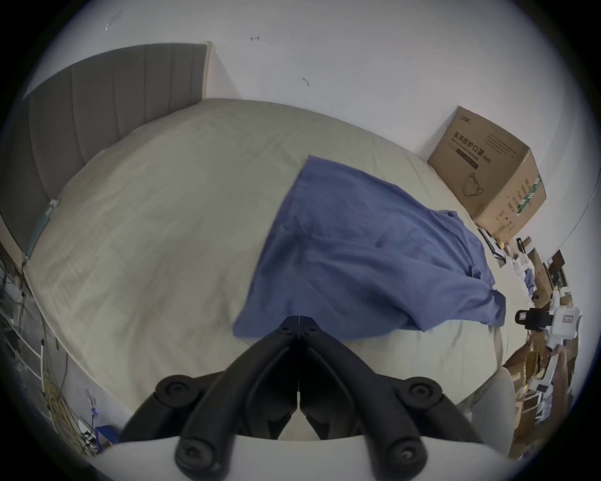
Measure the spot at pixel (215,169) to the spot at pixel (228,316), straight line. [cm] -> 25.7 centimetres
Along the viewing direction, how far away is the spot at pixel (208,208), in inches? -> 8.9 inches
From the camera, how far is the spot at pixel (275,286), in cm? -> 18.1 centimetres
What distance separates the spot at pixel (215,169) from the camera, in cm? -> 28.4 centimetres
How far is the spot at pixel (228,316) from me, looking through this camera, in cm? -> 15.0 centimetres
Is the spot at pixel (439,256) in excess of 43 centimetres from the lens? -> no
